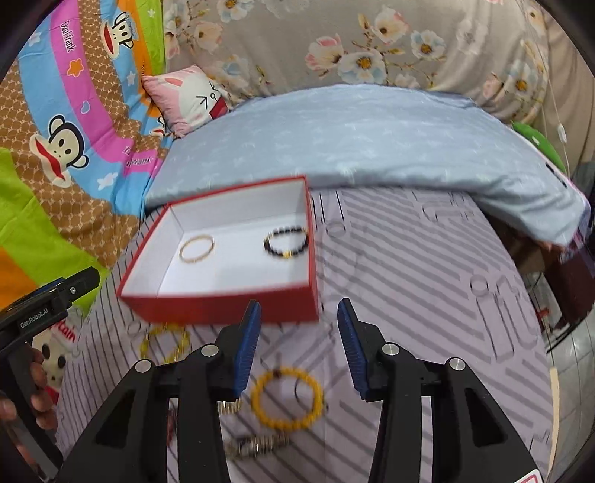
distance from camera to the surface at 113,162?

roughly 44.6 cm

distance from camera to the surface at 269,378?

roughly 18.8 cm

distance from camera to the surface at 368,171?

roughly 35.0 cm

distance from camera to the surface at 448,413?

roughly 4.6 cm

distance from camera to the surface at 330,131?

roughly 49.9 cm

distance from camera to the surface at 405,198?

roughly 33.3 cm

